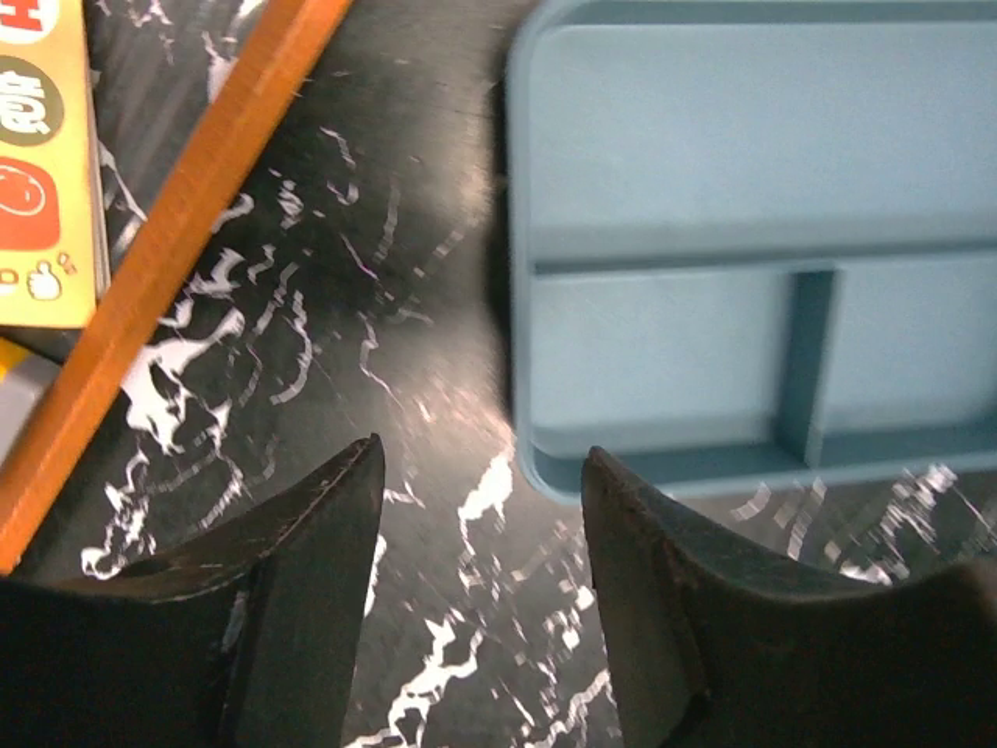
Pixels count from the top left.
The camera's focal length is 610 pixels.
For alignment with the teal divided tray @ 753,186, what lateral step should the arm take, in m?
Right 0.091 meters.

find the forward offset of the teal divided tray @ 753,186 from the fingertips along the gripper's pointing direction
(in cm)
10.0 centimeters.

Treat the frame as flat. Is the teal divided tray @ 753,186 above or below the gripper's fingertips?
Above.

